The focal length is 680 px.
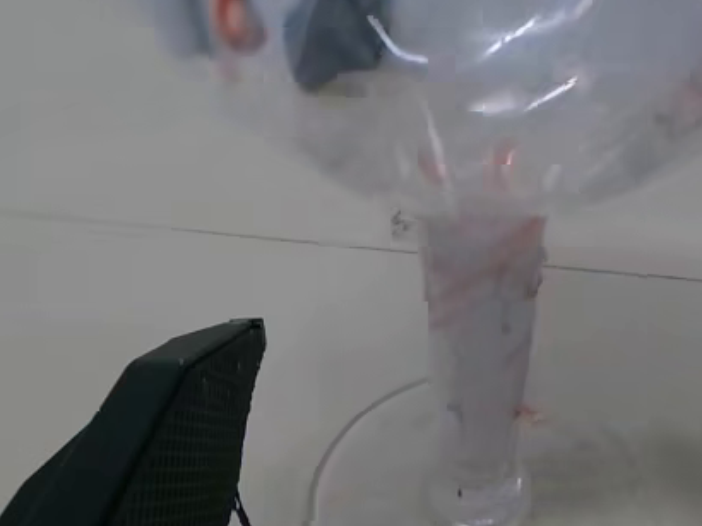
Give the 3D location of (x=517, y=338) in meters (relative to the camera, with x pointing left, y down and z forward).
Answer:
(-0.023, 0.011, 0.091)

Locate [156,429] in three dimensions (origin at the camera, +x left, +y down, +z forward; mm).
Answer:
(19, 16, 67)

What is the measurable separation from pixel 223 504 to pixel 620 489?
87 millimetres

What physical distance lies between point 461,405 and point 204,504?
44mm

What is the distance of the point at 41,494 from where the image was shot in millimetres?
62

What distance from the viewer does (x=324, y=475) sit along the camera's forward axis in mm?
140

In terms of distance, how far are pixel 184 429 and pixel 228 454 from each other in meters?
0.016

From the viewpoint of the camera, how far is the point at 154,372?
76 mm

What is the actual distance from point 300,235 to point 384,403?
70 millimetres

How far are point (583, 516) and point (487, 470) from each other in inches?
1.01

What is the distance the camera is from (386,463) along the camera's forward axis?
0.141 meters

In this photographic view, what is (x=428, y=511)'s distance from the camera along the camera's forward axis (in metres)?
0.136

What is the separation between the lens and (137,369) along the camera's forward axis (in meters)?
0.077

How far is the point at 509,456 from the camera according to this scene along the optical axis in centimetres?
12.4

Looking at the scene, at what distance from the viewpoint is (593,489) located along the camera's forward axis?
133 millimetres

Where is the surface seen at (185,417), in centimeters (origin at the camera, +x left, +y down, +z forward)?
(1.7, 1.7, 7.3)

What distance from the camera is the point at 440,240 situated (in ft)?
0.258
